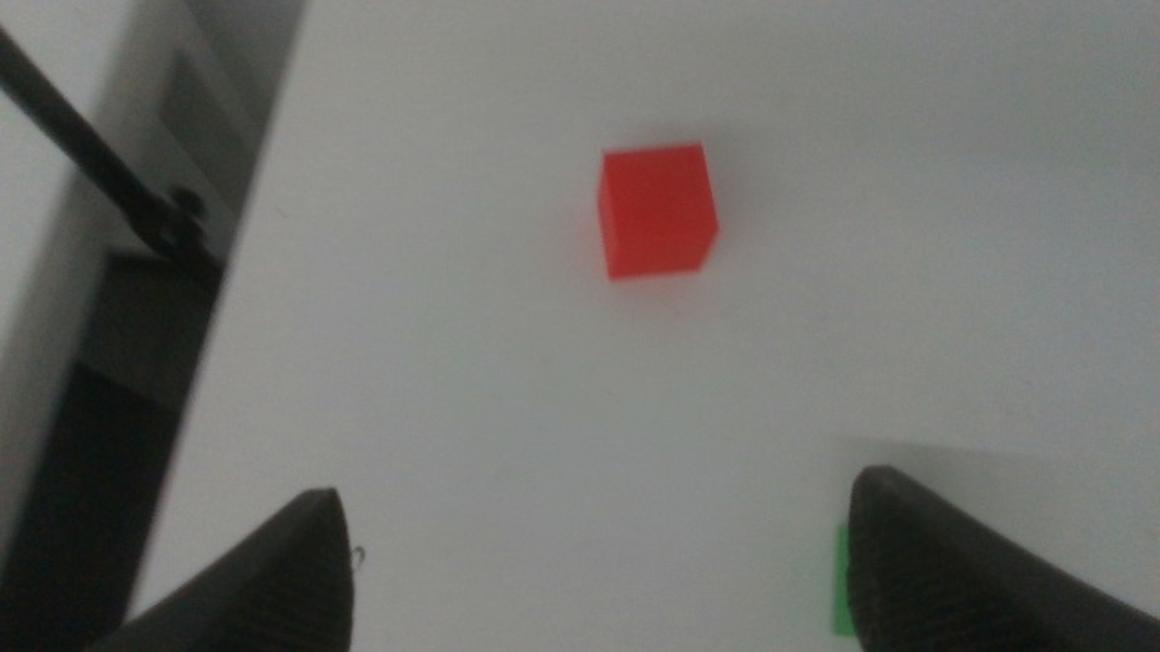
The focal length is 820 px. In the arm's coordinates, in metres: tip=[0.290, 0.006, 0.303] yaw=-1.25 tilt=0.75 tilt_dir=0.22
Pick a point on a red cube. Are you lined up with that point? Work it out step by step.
Red cube: pixel (657, 210)
Going straight down, the gripper lands at: (545, 618)
Offset right in the picture ≈ 0.052 m
Offset up in the picture ≈ 0.177 m
Picture right, in the arm's axes = (cos(yaw), sin(yaw)) = (cos(-1.25), sin(-1.25)) = (0.315, -0.949)
Picture up, in the arm's axes = (-sin(yaw), cos(yaw)) = (0.949, 0.315)
Move = offset right × picture right + offset up × picture up = 0.052 × (0.315, -0.949) + 0.177 × (0.949, 0.315) = (0.184, 0.006) m
New position = tip + move = (0.290, 0.006) + (0.184, 0.006) = (0.474, 0.012) m
Distance to move = √(0.184² + 0.006²) = 0.184 m
Lined up (within 0.02 m)? 0.184 ≥ 0.02, so no
